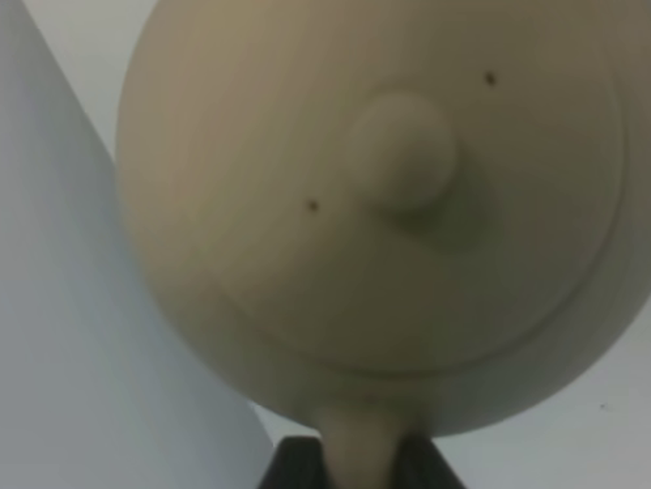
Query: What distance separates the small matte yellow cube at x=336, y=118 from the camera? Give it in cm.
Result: Can't see any small matte yellow cube.
Query: Point to the teapot, then give the depth in cm.
Result: x=283, y=127, 10.3 cm
